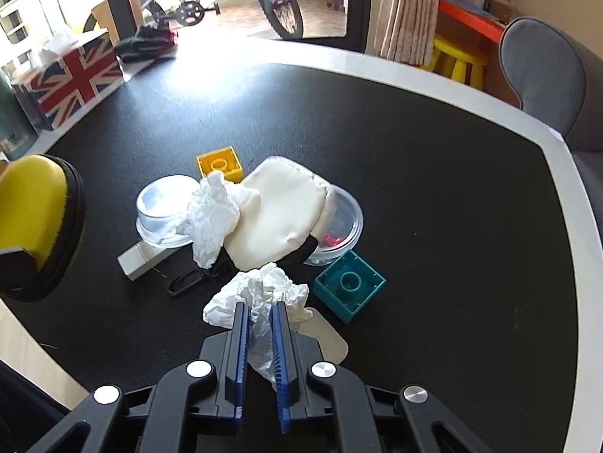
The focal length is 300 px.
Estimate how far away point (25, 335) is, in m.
0.669
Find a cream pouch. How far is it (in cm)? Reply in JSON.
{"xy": [282, 215], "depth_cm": 17.5}
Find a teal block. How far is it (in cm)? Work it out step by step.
Position in the image: (350, 285)
Edges: (328, 266), (366, 303)
Size in the image = √((366 - 328)² + (303 - 266)²) = 53 px
Physical size ≈ 3.2 cm
Distance = focal length · physical size / size in the image = 300 · 3.2 / 53 = 18.1 cm
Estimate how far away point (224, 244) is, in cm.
19.2
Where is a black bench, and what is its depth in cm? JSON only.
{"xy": [453, 176], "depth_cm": 23.5}
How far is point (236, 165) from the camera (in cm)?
23.1
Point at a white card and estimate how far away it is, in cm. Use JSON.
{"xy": [326, 335], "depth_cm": 16.6}
